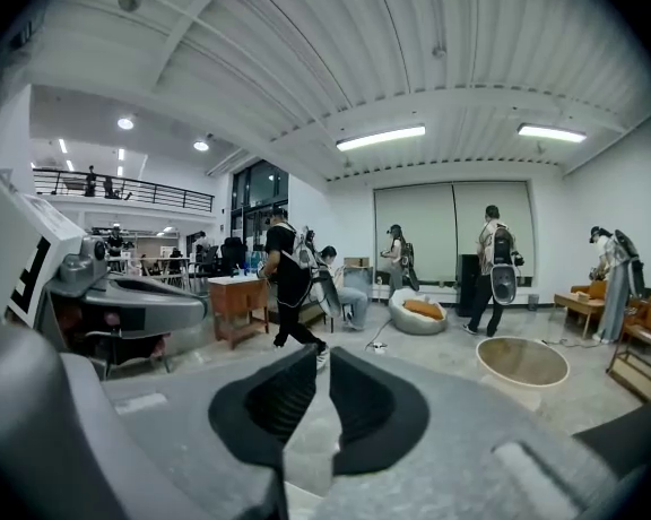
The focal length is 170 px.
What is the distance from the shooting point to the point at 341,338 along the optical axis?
6.669ft

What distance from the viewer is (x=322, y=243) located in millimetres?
4332

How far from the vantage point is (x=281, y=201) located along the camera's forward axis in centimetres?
526.8

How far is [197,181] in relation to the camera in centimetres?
613.4

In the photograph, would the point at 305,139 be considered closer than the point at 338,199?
Yes

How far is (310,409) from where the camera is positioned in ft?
3.031

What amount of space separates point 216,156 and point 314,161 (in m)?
5.487

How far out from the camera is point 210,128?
1.559 metres

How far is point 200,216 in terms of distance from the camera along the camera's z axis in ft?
21.073

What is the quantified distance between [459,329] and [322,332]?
1.951 m

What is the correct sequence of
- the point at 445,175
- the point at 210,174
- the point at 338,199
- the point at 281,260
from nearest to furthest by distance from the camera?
the point at 281,260 < the point at 445,175 < the point at 338,199 < the point at 210,174

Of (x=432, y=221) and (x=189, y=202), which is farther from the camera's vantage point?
(x=189, y=202)

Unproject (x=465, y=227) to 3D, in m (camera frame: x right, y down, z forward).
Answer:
(2.870, -0.661, 2.952)

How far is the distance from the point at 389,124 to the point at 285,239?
2.255 metres

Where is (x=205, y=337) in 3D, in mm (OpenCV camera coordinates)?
(-1429, 926, 1681)

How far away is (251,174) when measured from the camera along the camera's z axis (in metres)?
6.090

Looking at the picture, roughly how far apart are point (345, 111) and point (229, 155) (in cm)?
578.6

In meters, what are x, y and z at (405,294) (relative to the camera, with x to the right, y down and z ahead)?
(1.265, 0.545, 2.561)

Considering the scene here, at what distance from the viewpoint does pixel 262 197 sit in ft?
18.887

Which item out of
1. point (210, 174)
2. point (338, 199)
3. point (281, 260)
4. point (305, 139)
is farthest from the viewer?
point (210, 174)

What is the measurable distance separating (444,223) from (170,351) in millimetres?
4849

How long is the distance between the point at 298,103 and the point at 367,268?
2.925 m

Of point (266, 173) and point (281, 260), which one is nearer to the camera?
point (281, 260)
